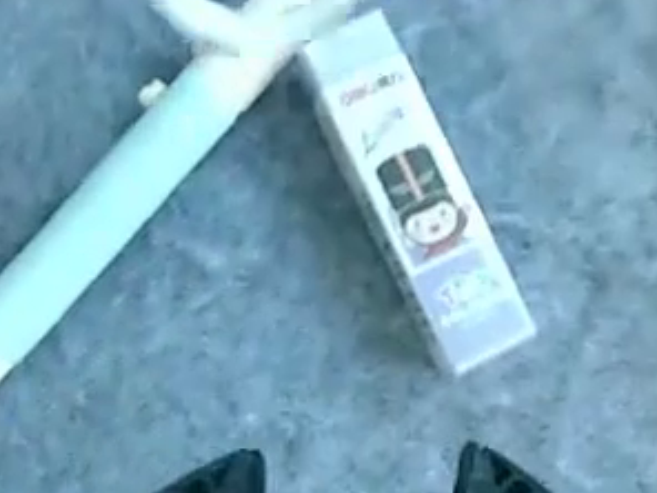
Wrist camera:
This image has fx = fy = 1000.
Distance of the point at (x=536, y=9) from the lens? The point at (x=536, y=9) sits about 18.6 centimeters away.
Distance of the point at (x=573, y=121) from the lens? The point at (x=573, y=121) sits about 18.4 centimeters away.
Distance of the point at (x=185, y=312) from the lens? The point at (x=185, y=312) sits about 17.7 centimeters away.
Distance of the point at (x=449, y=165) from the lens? The point at (x=449, y=165) sits about 16.7 centimeters away.
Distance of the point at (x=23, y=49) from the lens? The point at (x=23, y=49) sits about 18.1 centimeters away.
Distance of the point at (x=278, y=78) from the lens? The point at (x=278, y=78) sits about 18.2 centimeters away.
